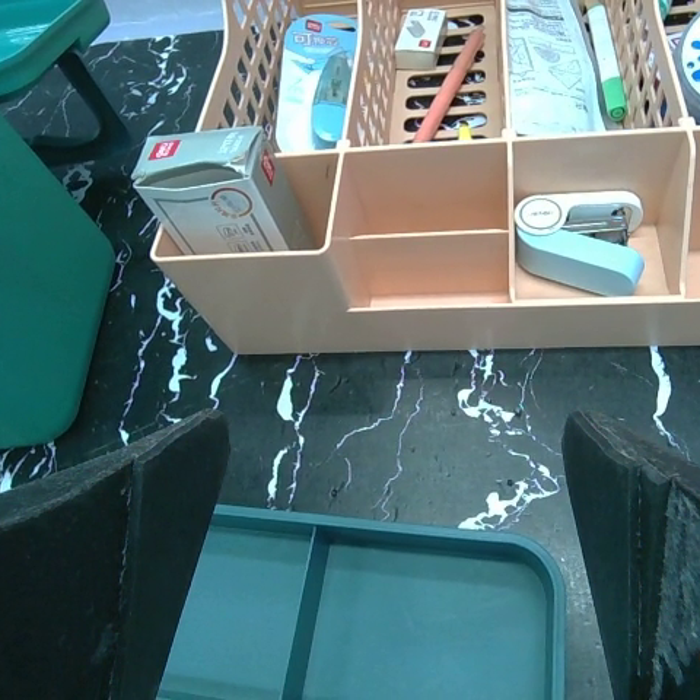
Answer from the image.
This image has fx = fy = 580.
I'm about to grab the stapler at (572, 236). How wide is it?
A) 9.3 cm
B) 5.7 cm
B) 5.7 cm
